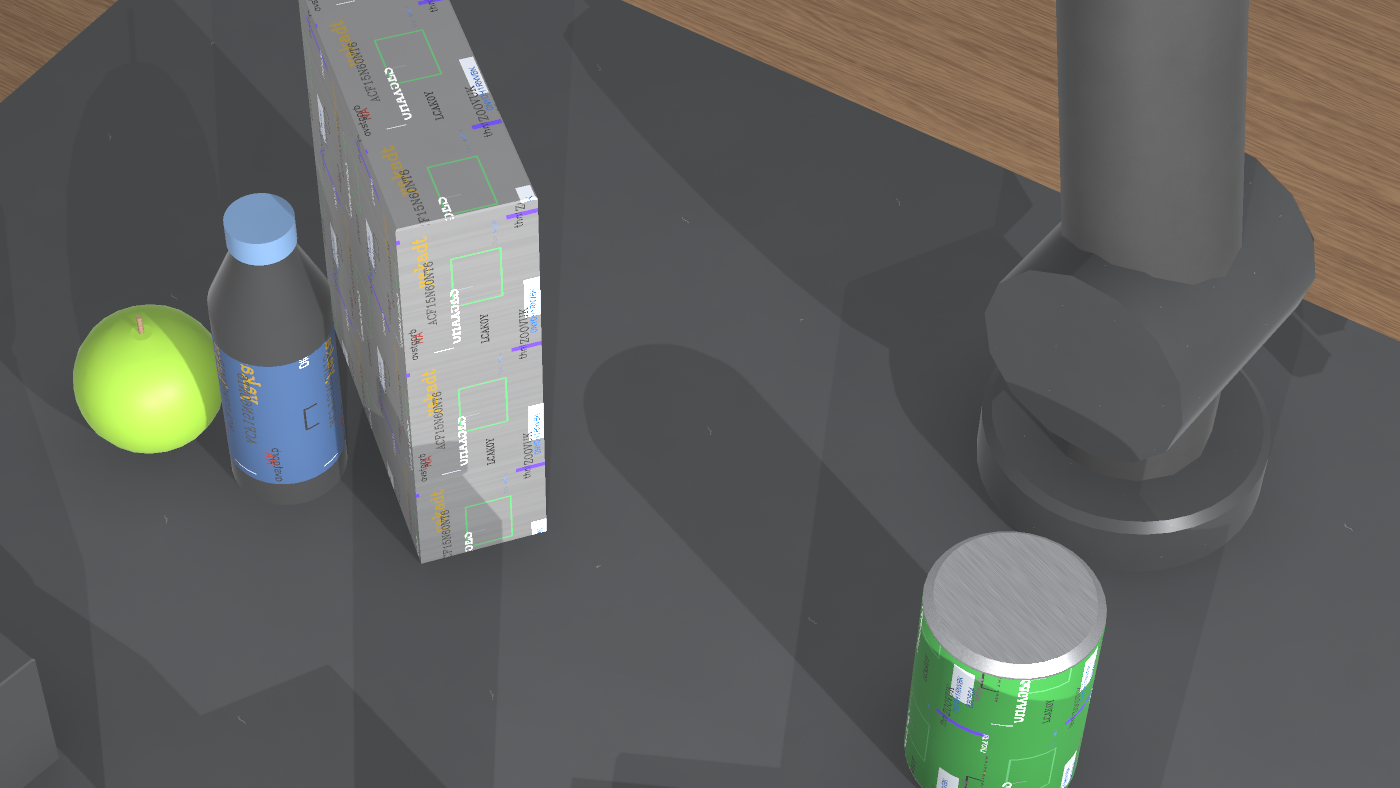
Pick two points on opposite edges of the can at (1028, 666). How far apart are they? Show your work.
Actual size ≈ 7.2 cm
Edges: (915, 652), (1094, 675)
Size in the image = sqrt((1094 - 915)^2 + (675 - 652)^2) = 180 px
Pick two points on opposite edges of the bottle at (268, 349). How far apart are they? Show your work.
Actual size ≈ 5.2 cm
Edges: (215, 355), (335, 342)
Size in the image = sqrt((335 - 215)^2 + (355 - 342)^2) = 121 px
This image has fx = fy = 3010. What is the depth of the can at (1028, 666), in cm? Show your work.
Depth = focal length * actual size / size in the image = 3010 * 7.2 / 180 = 120.4 cm
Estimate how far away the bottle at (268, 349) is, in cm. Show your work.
Depth = focal length * actual size / size in the image = 3010 * 5.2 / 121 = 129.4 cm
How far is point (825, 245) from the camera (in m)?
1.485
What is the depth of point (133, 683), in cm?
130.4
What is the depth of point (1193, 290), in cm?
125.6
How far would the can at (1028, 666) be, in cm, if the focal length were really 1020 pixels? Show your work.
Depth = focal length * actual size / size in the image = 1020 * 7.2 / 180 = 40.8 cm
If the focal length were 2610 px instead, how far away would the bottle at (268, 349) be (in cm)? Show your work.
Depth = focal length * actual size / size in the image = 2610 * 5.2 / 121 = 112.2 cm
